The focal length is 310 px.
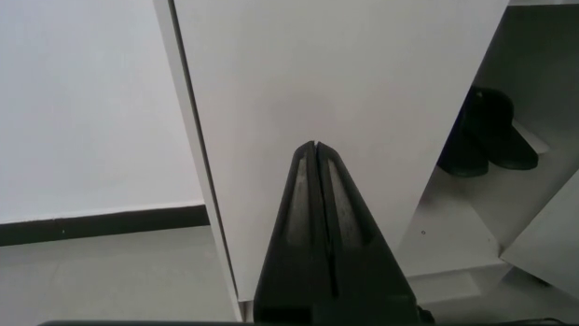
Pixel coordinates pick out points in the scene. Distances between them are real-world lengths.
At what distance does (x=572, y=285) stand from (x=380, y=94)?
1.745 feet

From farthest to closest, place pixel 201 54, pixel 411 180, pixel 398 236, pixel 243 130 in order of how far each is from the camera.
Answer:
pixel 398 236, pixel 411 180, pixel 243 130, pixel 201 54

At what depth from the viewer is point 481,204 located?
2.057 feet

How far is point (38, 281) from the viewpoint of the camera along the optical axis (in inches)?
25.69

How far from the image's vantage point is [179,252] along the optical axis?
0.709 meters

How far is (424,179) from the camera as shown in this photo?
14.82 inches

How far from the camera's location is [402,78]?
0.913 feet

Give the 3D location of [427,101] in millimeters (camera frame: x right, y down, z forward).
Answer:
(138, -62, 301)

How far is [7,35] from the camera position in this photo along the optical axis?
1.436ft

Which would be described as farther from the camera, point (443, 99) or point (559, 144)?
point (559, 144)

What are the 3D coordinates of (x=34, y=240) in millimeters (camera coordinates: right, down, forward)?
(-600, 183, 705)

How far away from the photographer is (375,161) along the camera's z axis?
0.340 m

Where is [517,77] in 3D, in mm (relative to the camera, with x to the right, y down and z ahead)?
(401, -151, 523)

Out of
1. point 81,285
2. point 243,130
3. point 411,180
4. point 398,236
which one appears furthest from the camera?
point 81,285

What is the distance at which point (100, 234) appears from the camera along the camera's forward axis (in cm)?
72.8

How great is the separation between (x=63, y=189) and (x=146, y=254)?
0.225 meters

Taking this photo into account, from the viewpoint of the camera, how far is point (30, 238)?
700 millimetres

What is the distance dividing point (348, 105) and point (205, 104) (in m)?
0.130

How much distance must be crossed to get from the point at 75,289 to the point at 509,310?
3.083 feet

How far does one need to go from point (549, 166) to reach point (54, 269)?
991 millimetres

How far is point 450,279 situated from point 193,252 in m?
0.588

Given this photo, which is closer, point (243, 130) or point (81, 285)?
point (243, 130)
